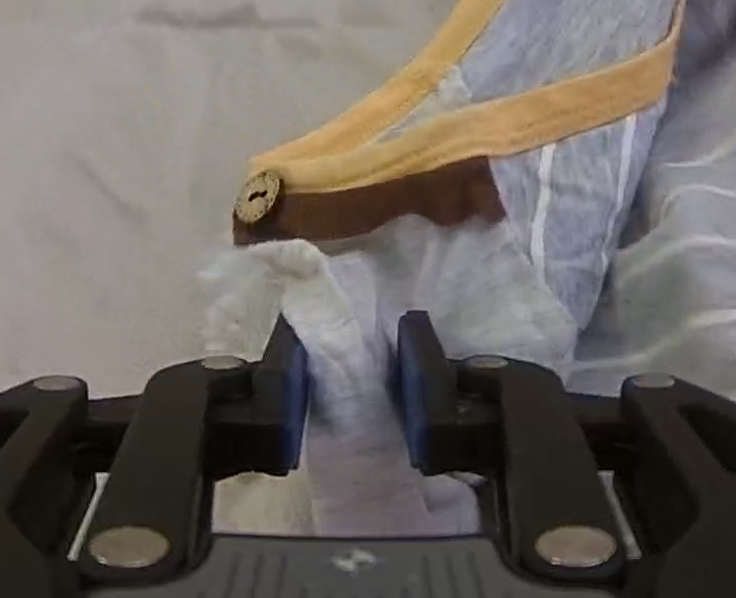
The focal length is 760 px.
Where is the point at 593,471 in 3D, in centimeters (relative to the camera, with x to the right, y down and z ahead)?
(2.4, 1.9, 7.7)

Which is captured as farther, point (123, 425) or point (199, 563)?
point (123, 425)

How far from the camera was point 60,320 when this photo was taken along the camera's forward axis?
1.565ft

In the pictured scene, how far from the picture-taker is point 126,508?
7.0cm

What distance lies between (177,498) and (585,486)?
0.041 m

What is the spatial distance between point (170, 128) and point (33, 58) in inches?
16.35

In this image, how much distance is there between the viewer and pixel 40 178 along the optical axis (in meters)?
0.607

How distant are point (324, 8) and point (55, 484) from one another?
0.425m

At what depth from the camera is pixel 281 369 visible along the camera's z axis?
0.108 m

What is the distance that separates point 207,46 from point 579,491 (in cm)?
51.5

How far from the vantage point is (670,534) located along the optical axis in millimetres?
72

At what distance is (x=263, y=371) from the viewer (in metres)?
0.106

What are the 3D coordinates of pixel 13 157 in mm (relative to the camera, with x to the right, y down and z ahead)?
(-350, -127, 675)

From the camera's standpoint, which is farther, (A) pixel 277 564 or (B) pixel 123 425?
(B) pixel 123 425

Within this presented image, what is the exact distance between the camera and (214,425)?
9.2cm

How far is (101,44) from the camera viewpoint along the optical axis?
2.181 feet

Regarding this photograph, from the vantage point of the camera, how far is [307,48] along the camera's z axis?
17.28 inches

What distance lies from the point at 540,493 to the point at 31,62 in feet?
2.875

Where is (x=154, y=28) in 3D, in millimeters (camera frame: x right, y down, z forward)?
(-187, -230, 603)

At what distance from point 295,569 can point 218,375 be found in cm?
4.1

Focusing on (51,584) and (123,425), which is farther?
(123,425)
